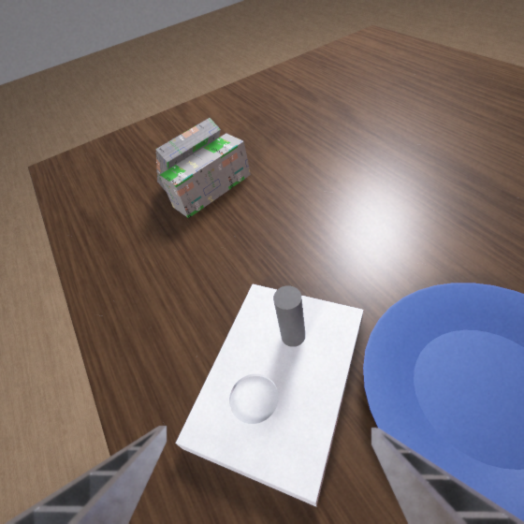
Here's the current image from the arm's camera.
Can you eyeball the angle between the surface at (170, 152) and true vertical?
about 58 degrees
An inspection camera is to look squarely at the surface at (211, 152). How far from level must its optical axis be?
about 90 degrees
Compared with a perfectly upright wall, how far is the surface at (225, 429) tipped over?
about 90 degrees
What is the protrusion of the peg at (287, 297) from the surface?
about 6.4 centimeters
